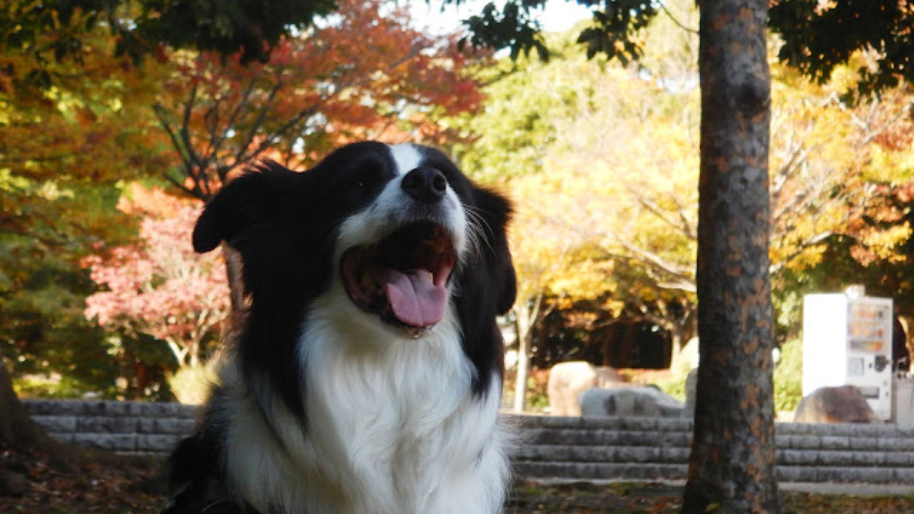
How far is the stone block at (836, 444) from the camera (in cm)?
1139.1
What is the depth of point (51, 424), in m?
9.531
